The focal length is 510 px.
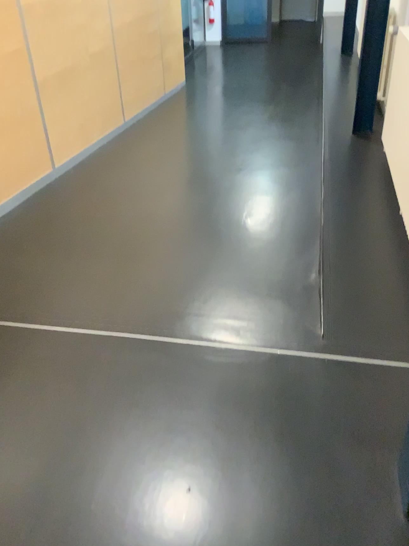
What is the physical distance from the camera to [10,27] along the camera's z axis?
319 centimetres

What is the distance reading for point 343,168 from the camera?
3557 mm

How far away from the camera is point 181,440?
65.8 inches

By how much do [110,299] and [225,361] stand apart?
2.26ft

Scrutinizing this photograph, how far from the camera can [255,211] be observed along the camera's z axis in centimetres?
323

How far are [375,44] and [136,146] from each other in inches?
86.7

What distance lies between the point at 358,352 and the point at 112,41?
13.7ft

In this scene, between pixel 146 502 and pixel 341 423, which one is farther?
pixel 341 423

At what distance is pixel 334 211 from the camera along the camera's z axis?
304 centimetres

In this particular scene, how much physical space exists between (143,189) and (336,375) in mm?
2233

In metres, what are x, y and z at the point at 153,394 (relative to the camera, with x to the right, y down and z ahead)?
(-0.19, 0.44, 1.84)

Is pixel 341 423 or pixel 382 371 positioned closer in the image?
pixel 341 423

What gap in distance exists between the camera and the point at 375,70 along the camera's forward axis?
12.4 ft

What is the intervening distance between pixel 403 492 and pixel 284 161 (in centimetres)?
308

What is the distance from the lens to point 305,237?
113 inches

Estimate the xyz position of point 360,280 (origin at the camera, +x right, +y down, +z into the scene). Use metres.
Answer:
(0.73, 0.03, 2.38)

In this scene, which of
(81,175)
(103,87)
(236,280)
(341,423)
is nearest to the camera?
(341,423)

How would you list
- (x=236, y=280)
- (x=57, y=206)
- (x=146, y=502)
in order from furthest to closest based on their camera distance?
1. (x=57, y=206)
2. (x=236, y=280)
3. (x=146, y=502)

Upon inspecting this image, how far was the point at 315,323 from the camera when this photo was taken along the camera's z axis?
215cm

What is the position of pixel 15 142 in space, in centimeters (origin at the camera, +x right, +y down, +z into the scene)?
(-127, -88, 336)

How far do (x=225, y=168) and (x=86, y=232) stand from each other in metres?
1.44

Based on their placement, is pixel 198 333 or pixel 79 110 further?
pixel 79 110

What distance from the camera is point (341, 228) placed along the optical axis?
2.84 meters
